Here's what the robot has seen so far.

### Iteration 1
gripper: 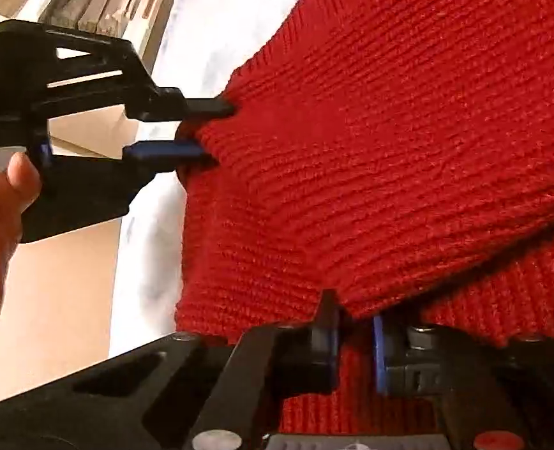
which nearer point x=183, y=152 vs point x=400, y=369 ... point x=400, y=369

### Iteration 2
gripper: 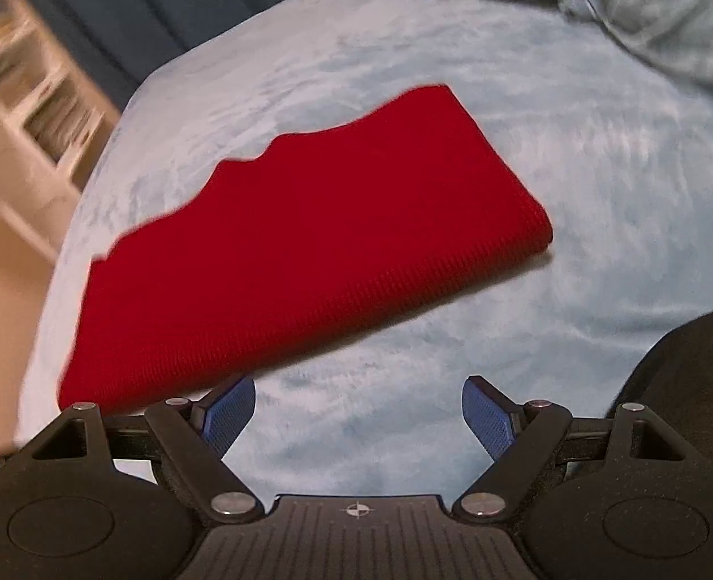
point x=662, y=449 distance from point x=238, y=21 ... 155.6 cm
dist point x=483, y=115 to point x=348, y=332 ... 28.3 cm
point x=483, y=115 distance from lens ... 41.8 cm
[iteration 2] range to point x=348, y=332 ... 31.2 cm
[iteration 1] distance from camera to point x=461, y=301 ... 11.3 cm

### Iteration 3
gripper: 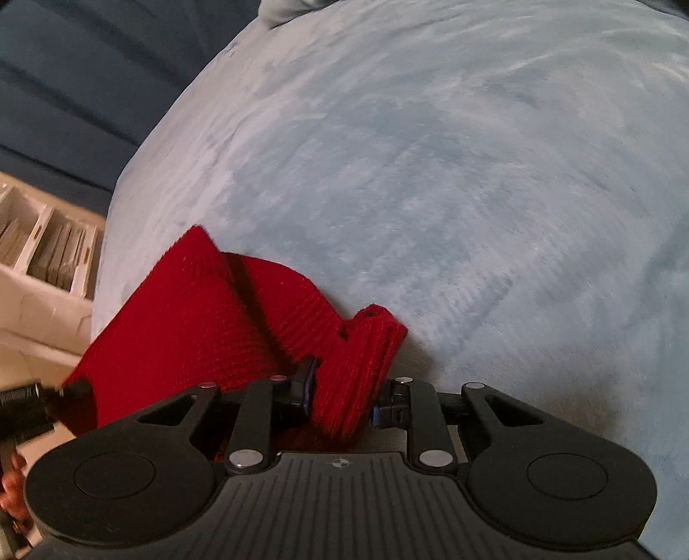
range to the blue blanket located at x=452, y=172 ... 17.0 cm
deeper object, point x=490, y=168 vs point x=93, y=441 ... point x=490, y=168
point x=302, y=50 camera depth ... 38.9 cm
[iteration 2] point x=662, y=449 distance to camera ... 6.8 cm
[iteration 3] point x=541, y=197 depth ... 13.7 cm
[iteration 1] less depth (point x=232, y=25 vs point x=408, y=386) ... point x=408, y=386
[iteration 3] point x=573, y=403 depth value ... 10.5 cm
